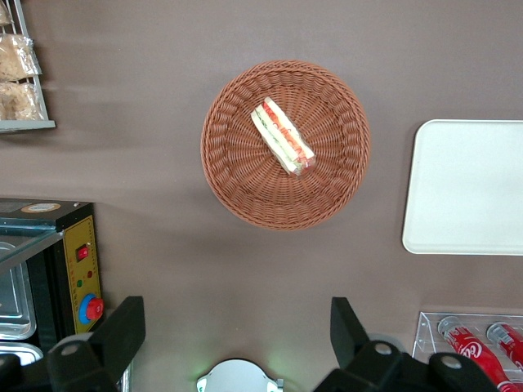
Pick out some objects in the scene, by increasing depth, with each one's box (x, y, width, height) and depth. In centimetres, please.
1. wrapped sandwich: [251, 97, 65, 79]; 50.2 cm
2. bagged bread: [0, 82, 44, 38]; 55.1 cm
3. grey wire rack: [0, 0, 56, 133]; 55.1 cm
4. clear plastic bin: [0, 263, 36, 77]; 58.8 cm
5. brown wicker basket: [201, 60, 169, 170]; 60.5 cm
6. white tray: [403, 120, 120, 135]; 61.7 cm
7. red cola bottle: [438, 316, 82, 76]; 66.3 cm

